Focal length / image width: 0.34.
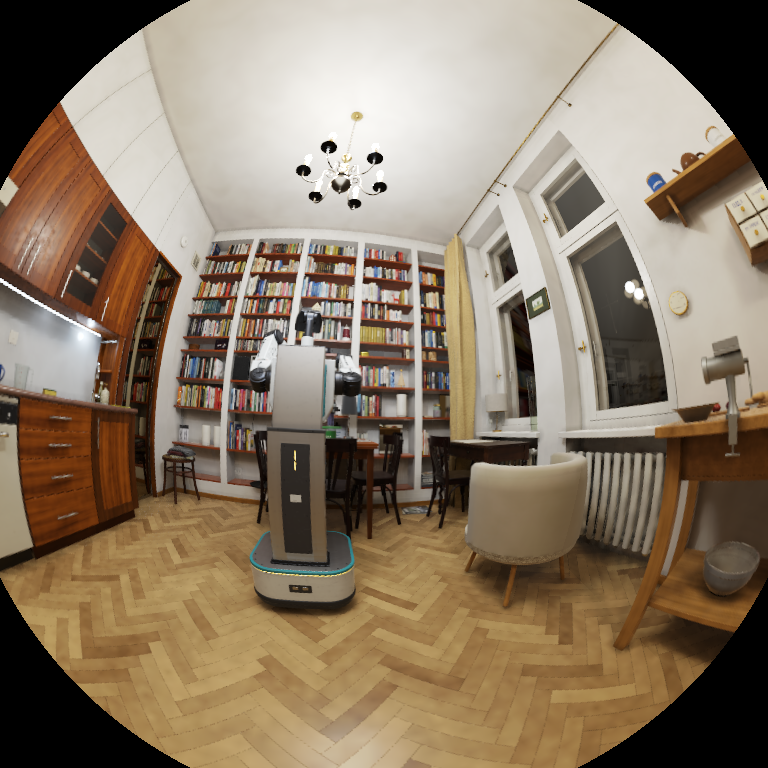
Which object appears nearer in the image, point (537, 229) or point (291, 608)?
point (291, 608)

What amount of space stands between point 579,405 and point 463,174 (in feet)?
8.080

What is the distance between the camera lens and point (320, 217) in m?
2.723

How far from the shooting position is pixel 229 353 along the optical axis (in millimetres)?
2496

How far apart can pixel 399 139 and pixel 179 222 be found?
241.2 cm

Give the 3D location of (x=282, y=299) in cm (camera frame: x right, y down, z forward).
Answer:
(-117.6, -97.9, 273.9)

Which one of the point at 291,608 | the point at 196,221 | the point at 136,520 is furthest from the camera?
the point at 196,221

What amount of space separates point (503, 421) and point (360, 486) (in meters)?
1.565

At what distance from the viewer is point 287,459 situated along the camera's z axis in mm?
975

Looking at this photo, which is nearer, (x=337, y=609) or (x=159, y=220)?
(x=337, y=609)

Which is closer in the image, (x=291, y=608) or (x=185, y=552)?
(x=291, y=608)

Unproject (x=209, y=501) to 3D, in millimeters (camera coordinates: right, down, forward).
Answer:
(-1825, 1229, 2088)

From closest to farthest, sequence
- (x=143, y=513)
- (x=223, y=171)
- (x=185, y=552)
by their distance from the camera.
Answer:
(x=185, y=552) < (x=143, y=513) < (x=223, y=171)

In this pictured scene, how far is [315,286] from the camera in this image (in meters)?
2.823

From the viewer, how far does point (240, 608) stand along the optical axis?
733mm

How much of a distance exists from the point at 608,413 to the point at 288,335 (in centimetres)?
297.9

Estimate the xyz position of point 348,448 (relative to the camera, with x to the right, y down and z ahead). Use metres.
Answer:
(-0.227, 0.413, 1.615)

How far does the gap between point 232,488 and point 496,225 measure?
4.160 m

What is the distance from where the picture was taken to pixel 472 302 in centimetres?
278.6

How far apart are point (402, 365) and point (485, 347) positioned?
39.84 inches

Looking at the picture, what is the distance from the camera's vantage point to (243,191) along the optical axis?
2.082 m

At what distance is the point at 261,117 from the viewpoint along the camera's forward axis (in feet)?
3.972

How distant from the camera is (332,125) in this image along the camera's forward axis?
1.447 metres
